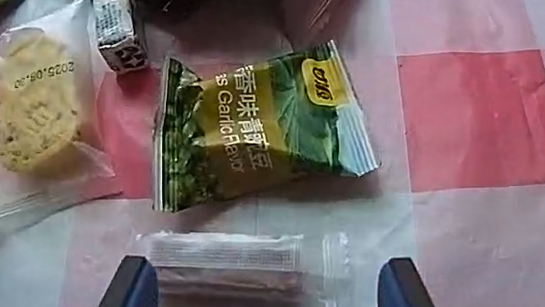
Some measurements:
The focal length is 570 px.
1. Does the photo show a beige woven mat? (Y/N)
N.
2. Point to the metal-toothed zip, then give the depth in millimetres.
I can't tell, because I don't see any metal-toothed zip.
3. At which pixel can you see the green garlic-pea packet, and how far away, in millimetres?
[261, 127], 176 mm
